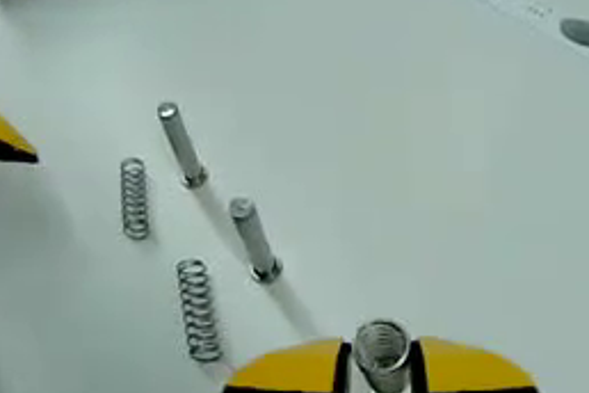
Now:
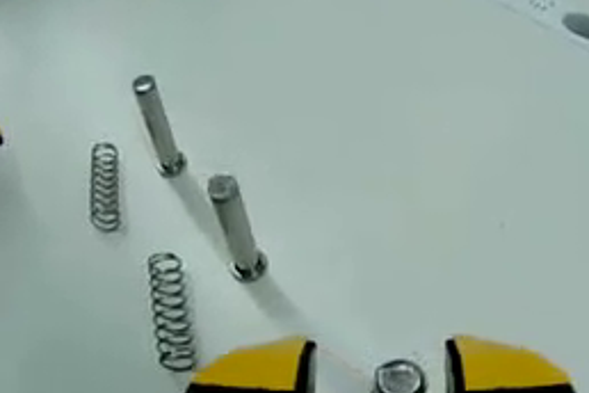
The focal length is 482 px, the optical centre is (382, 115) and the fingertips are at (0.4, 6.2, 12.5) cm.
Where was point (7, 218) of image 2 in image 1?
[44, 229]
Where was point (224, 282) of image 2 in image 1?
[245, 284]
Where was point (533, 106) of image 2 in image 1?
[527, 116]
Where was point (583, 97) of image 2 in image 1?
[576, 106]
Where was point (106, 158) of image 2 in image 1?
[134, 172]
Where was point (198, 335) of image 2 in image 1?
[223, 331]
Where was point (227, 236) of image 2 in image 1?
[246, 246]
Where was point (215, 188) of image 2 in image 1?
[235, 209]
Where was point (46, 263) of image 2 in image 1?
[83, 271]
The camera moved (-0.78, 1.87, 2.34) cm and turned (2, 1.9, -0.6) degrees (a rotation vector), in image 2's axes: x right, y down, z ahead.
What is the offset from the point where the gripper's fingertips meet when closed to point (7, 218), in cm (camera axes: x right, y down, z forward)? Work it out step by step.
Match in image 1: (44, 229)
Lens distortion: significant, but it mostly cancels in the depth
With the camera's turn undone = (44, 229) rotated by (-2, -1.9, 0.6) degrees = (15, 246)
Shift in y = 246 - 218 = 28 px
Pixels from centre = 246 - 115 = 131 px
Depth = (focal length * move down - pixels from centre * move ahead) / shift = (482 * 1.87 - 131 * 2.34) / 28 = (901.34 - 306.54) / 28 = 594.8 / 28 = 21.2 cm
Right of the camera ~ -21.7 cm
Down from the camera ~ 5.9 cm
Offset = (right, down, depth) - fingertips = (-21.7, 5.9, 21.2) - (0.4, 6.2, 12.5) = (-22.1, -0.3, 8.7) cm
Would the fingertips close on that exact spot? no
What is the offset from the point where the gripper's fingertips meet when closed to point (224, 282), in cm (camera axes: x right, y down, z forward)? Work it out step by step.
Match in image 1: (245, 284)
Lens distortion: too large to triangulate
Estimated depth ~ 19.6 cm
Right of the camera ~ -7.0 cm
Down from the camera ~ 7.4 cm
Offset = (right, down, depth) - fingertips = (-7.0, 7.4, 19.6) - (0.4, 6.2, 12.5) = (-7.4, 1.2, 7.1) cm
Would the fingertips close on that exact spot? no
